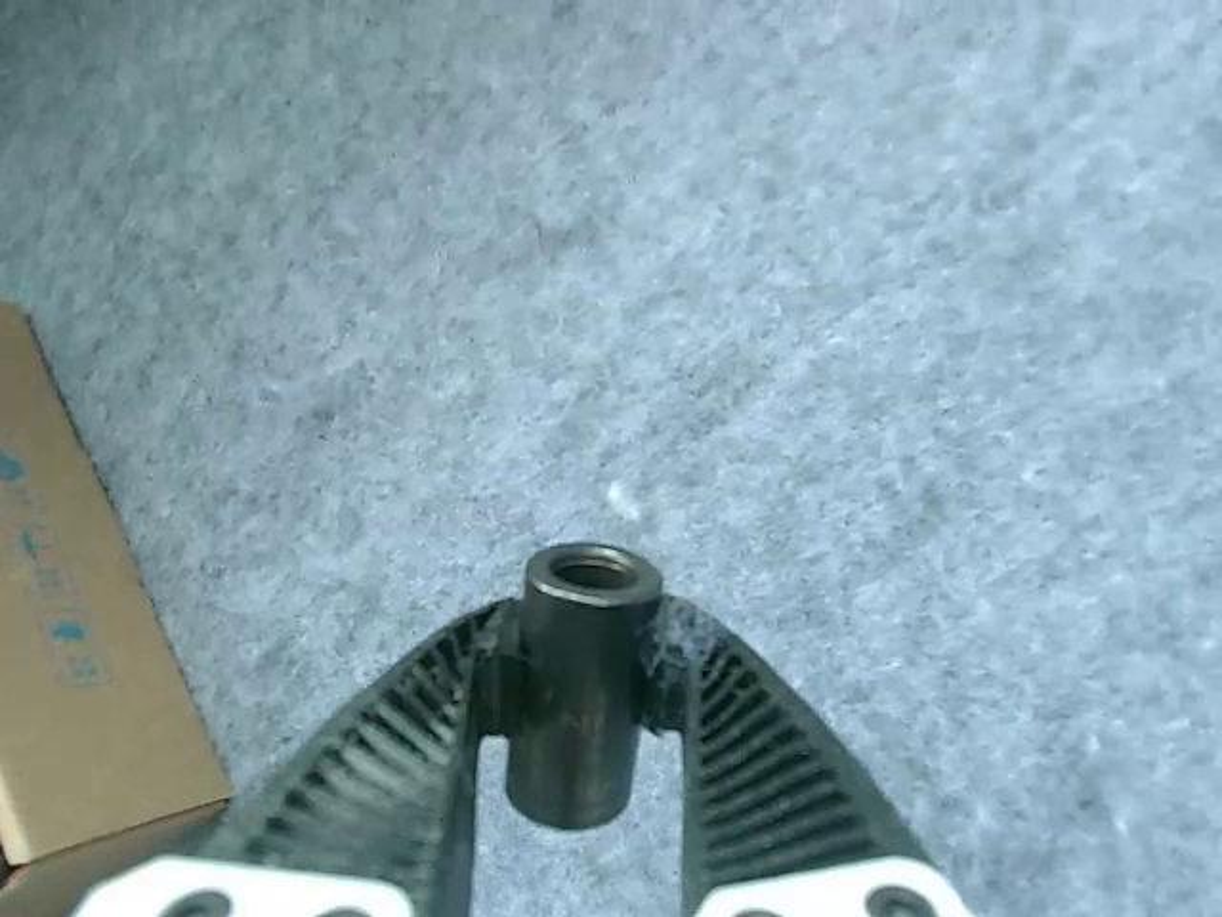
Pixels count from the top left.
How long is the dark sleeve, as best you can tell, in cm? Round it. Don't use digits.
Four centimetres
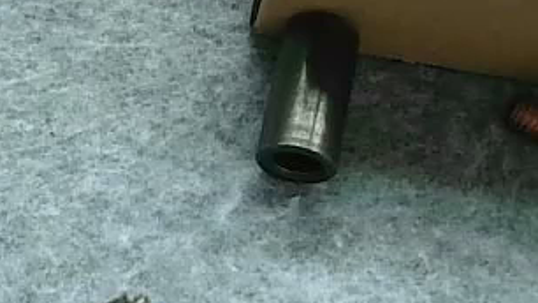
How long is the loose sleeve, as best you can tell, in cm? Round it. Don't use digits.
Four centimetres
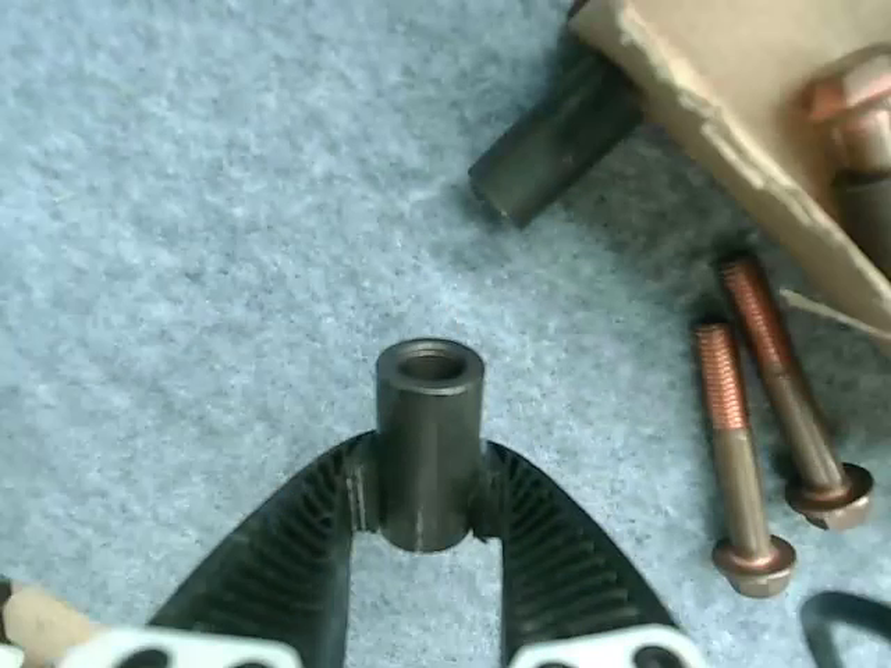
How long is the held sleeve, as best you can tell, in cm? Round it. Don't use digits.
Four centimetres
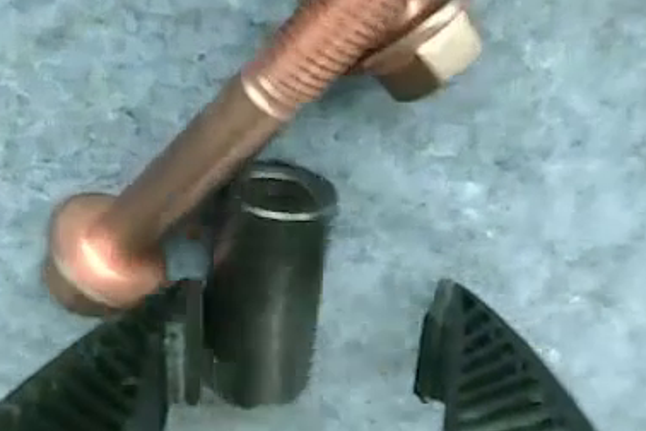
How long is the short dark cylindrical sleeve, as best you can tell, in cm? Round it. Don't use digits.
Four centimetres
